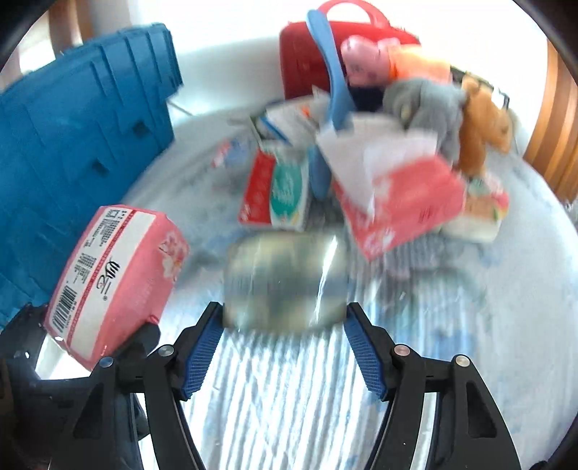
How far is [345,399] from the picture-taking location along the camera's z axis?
13.9cm

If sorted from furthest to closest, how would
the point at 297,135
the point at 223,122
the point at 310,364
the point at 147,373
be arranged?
the point at 223,122 → the point at 297,135 → the point at 310,364 → the point at 147,373

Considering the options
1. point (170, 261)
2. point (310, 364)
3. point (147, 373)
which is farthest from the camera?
point (310, 364)

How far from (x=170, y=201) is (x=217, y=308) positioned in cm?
25.8

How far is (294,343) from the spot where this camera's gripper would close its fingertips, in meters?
0.062

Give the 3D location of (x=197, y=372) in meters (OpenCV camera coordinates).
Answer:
(-0.034, 0.049, 0.072)

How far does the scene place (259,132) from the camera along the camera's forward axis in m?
0.270

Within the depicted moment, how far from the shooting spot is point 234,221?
0.259 m

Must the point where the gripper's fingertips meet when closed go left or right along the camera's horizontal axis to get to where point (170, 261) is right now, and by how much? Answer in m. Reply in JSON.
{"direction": "left", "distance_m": 0.078}

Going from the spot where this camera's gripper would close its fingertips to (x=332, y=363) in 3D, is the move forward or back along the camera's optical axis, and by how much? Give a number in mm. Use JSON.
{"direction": "forward", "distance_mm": 29}

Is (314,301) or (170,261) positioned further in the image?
(170,261)

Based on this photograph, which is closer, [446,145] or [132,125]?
[446,145]

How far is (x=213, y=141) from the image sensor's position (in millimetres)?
402

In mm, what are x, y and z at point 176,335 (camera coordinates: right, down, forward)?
(-103, 85, 181)

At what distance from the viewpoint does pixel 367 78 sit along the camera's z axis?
0.835 ft

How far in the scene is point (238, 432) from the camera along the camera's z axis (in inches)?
5.04

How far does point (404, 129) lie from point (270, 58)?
441mm

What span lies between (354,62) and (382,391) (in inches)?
14.58

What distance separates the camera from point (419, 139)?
0.157 metres

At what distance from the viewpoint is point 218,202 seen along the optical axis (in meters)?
0.283

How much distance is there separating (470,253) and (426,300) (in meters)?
0.102

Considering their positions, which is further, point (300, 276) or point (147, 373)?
point (300, 276)

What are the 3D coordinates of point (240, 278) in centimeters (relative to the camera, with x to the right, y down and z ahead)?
(-2.1, 1.5, 10.5)

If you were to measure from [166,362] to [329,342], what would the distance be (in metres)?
0.137

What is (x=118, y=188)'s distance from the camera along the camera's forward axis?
31.0 cm

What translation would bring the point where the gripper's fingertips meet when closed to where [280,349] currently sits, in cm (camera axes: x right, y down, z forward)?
(-0.5, 4.9, 4.1)

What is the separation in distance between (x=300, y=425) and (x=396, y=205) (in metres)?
0.184
